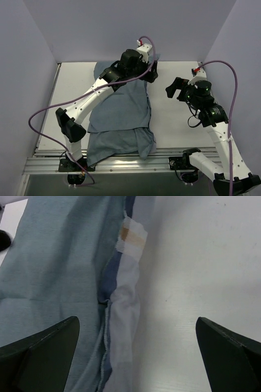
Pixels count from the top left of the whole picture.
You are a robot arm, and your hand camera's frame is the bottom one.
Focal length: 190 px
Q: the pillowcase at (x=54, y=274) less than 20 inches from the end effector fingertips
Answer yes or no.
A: yes
